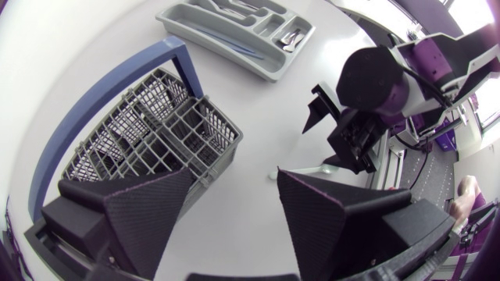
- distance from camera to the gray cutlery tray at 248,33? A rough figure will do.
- Roughly 364 mm.
